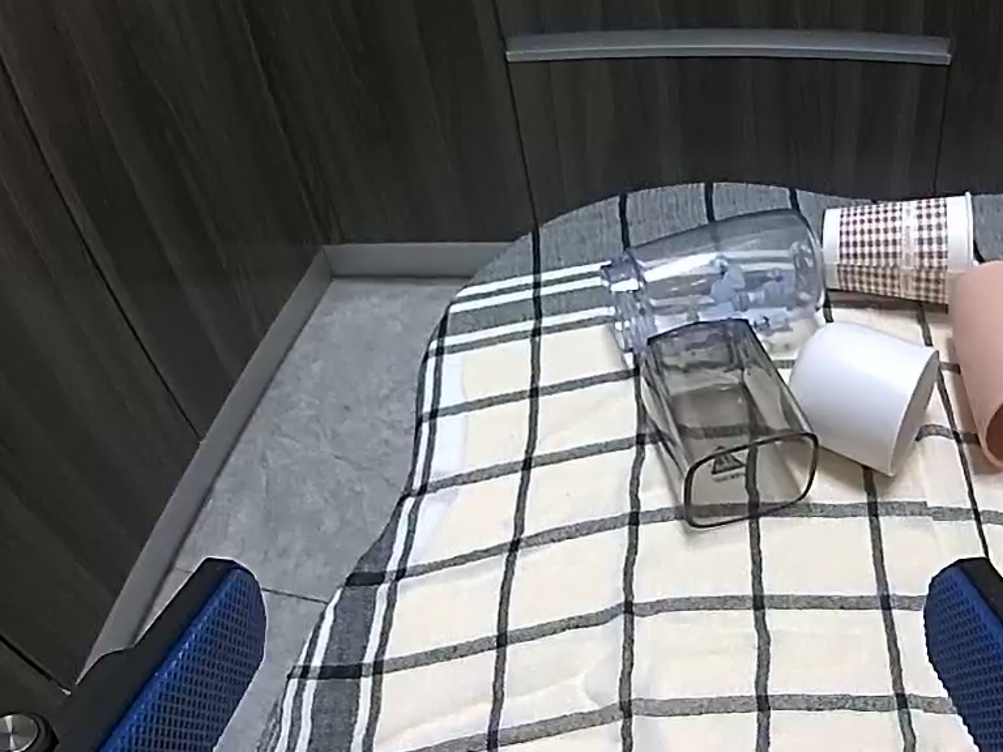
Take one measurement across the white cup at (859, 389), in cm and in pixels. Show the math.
True size: about 6.4 cm
Edges: (832, 449), (886, 333)
Size in the image = sqrt((886 - 832)^2 + (449 - 333)^2) = 128 px
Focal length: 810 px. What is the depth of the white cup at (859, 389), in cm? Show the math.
Distance = focal length * true size / size in the image = 810 * 6.4 / 128 = 40.5 cm
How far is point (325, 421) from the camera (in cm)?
117.6
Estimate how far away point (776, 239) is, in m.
0.457
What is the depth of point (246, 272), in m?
1.127
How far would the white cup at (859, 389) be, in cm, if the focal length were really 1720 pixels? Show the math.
Distance = focal length * true size / size in the image = 1720 * 6.4 / 128 = 86.0 cm
